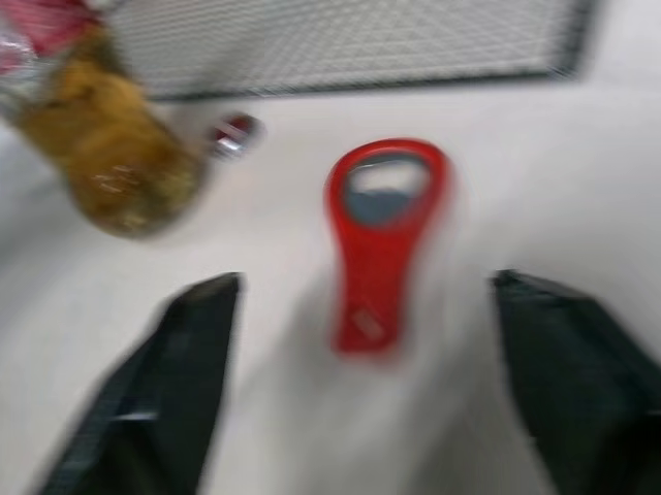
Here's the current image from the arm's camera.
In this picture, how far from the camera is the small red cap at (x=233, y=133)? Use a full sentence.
The small red cap at (x=233, y=133) has a depth from the camera of 21.2cm.

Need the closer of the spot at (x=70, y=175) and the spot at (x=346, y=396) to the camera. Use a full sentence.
In the depth comparison of the spot at (x=70, y=175) and the spot at (x=346, y=396), the closer one is the spot at (x=346, y=396).

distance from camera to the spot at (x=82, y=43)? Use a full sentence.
The camera sees the spot at (x=82, y=43) at a depth of 14.8cm.

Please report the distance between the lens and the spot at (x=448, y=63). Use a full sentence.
The distance between the lens and the spot at (x=448, y=63) is 18.5cm.

